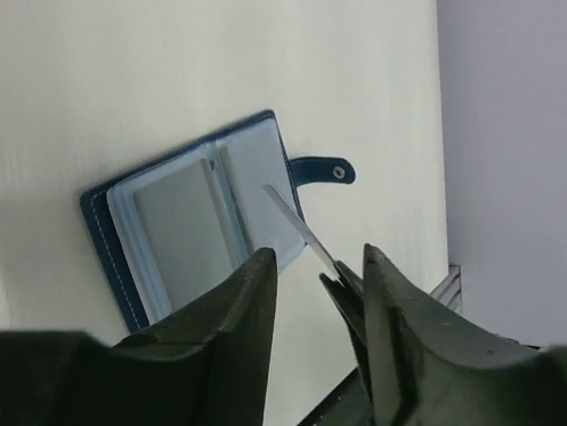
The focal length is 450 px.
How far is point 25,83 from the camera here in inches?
6.87

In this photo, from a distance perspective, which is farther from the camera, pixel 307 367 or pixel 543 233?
pixel 543 233

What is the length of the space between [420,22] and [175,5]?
485mm

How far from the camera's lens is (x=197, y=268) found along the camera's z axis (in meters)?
0.24

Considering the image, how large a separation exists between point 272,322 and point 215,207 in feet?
0.40

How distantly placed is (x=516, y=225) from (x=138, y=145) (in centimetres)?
69.4

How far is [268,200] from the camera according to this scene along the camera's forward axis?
0.967 ft

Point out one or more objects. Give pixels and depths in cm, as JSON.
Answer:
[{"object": "dark blue card holder", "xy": [99, 225], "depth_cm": 19.7}]

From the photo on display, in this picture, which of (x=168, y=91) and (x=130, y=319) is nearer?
(x=130, y=319)

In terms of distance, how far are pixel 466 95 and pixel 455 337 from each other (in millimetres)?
760

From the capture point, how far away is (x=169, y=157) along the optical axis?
23.0 centimetres

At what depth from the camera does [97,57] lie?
20.0cm

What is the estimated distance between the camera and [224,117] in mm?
269

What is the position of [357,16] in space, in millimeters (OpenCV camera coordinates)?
(73, -194, 431)

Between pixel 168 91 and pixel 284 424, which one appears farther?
pixel 284 424

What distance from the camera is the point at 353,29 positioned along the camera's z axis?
1.387 ft

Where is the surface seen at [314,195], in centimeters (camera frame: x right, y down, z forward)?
(2.5, -1.4, 35.8)

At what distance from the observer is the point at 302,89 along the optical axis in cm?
34.3
